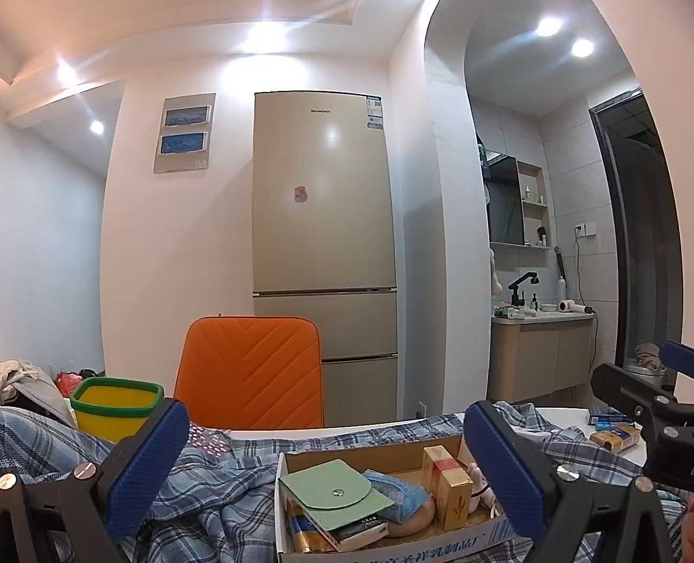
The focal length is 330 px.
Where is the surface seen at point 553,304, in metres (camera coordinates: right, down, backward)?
(1.407, 0.127, -1.897)

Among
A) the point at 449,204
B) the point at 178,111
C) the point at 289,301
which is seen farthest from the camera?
the point at 178,111

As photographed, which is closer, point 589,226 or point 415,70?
point 415,70

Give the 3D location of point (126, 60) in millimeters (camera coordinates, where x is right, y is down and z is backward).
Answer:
(-1360, -1474, -1373)

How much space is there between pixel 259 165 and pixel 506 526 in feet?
3.964

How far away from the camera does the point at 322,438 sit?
469mm

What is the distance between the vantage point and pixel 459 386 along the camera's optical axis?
4.347ft

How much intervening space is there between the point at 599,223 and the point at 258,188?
198.8 cm

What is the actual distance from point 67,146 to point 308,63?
238.1 cm

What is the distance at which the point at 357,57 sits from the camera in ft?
5.746

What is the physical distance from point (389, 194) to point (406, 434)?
3.114 ft

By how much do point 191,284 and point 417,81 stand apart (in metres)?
1.573

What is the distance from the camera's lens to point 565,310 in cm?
169.1

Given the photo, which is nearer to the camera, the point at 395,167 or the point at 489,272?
the point at 489,272

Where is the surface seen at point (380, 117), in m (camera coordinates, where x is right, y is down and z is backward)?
(0.148, -0.680, -1.227)

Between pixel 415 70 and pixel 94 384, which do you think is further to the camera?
pixel 415 70

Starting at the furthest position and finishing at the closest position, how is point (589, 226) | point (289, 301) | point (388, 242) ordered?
1. point (589, 226)
2. point (388, 242)
3. point (289, 301)

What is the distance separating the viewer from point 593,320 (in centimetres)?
152.5

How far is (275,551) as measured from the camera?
0.200 meters

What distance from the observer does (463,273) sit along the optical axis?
1.347 meters

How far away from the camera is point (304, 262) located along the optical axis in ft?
3.731

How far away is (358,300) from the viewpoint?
46.19 inches

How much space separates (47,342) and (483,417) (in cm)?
334.9
